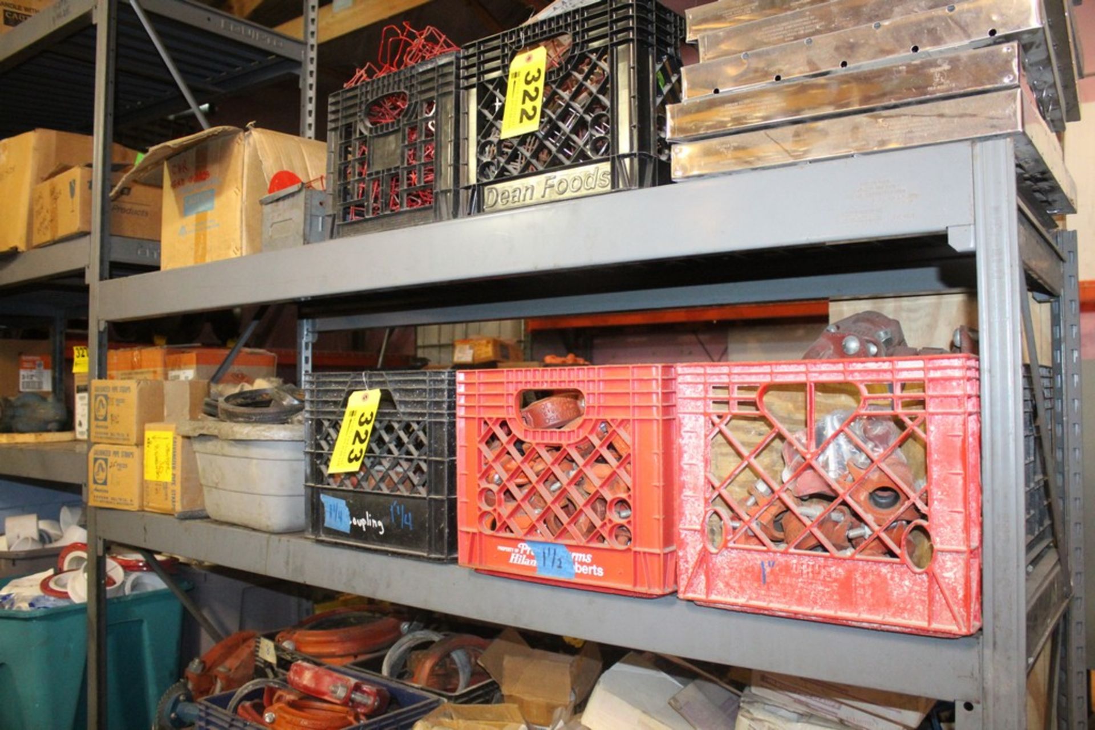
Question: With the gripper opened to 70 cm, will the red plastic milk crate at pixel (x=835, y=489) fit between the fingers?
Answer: yes

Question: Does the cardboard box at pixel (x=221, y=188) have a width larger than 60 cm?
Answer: no

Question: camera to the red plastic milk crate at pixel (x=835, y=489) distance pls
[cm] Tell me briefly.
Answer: About 123 cm.

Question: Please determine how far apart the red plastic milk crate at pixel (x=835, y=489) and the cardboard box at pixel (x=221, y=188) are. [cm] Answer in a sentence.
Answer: It's about 139 cm.

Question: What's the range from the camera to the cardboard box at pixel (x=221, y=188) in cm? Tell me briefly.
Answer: Approximately 215 cm.

